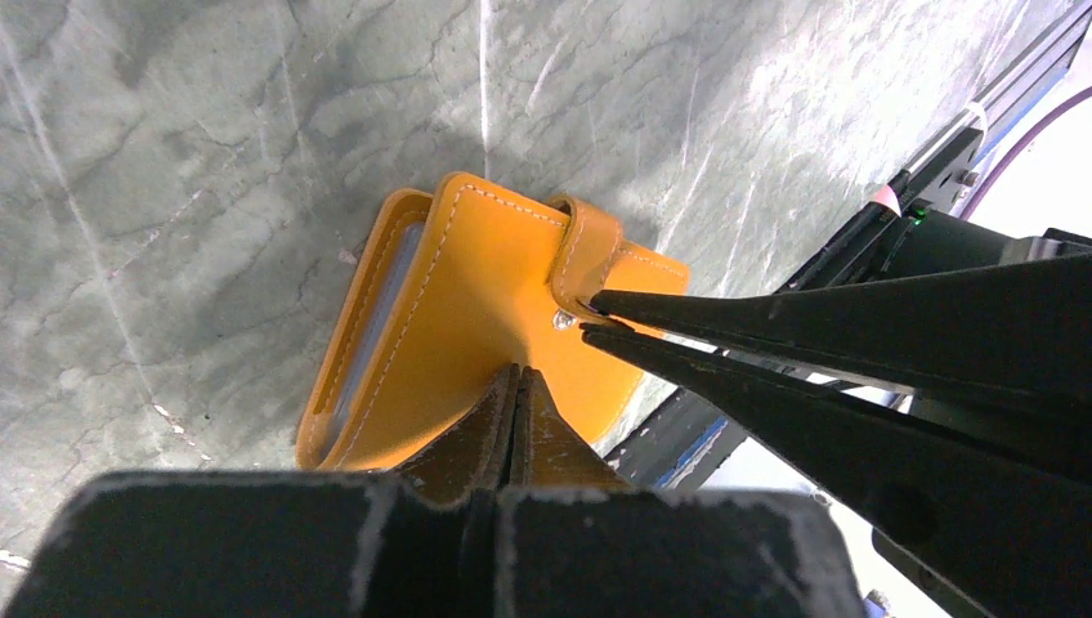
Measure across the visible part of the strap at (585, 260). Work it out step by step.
Real span ≈ 2.9 cm
Endpoints: (585, 202), (586, 319)
Span in pixels = √((586 - 585)² + (319 - 202)²) = 117 px
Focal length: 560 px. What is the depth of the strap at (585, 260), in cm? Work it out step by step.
Distance from the camera = focal length × real span / span in pixels = 560 × 2.9 / 117 = 13.9 cm
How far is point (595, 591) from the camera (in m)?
0.030
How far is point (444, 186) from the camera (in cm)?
10.9
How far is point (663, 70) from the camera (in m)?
0.155
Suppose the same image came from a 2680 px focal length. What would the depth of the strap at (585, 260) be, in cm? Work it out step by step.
Distance from the camera = focal length × real span / span in pixels = 2680 × 2.9 / 117 = 66.4 cm
